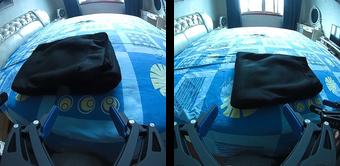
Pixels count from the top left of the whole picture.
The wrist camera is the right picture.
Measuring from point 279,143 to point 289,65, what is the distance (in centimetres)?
25.4

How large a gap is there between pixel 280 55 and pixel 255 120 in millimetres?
249

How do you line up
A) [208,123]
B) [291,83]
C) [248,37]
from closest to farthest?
[208,123] < [291,83] < [248,37]

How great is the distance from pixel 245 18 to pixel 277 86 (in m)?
3.12

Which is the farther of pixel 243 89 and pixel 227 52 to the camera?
pixel 227 52

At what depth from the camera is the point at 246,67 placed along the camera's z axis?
237 mm

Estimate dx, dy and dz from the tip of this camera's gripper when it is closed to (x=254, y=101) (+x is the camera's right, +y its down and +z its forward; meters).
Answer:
(0.005, 0.006, 0.040)

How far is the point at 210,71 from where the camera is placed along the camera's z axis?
0.31 metres

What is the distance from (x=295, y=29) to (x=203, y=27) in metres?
3.13

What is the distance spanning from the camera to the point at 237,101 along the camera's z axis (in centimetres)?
16.7

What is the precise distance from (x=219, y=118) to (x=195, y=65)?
387 millimetres

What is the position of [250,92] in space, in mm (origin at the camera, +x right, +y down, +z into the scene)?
(-14, 22, 180)

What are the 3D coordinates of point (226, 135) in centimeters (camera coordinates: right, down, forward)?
(-7.5, 13.3, 15.6)

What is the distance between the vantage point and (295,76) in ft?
0.76

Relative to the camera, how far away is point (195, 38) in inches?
31.17

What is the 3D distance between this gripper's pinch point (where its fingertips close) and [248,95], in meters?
0.04

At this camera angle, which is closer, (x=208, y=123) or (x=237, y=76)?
(x=208, y=123)

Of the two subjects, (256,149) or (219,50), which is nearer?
(256,149)

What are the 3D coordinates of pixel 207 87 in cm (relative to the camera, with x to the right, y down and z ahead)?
(-17.7, 1.7, 24.4)

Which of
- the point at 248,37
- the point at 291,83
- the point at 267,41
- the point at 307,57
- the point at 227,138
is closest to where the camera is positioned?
the point at 227,138

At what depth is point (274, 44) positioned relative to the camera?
0.53 metres

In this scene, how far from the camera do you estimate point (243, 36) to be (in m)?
0.69

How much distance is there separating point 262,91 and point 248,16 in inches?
123.62

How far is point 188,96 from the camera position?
212 millimetres

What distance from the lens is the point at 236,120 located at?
0.575 ft

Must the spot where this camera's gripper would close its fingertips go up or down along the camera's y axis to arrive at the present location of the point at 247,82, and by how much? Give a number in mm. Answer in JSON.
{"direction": "up", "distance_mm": 37}

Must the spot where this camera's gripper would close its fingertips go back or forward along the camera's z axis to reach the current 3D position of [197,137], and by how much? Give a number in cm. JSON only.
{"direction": "back", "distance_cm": 8.9}
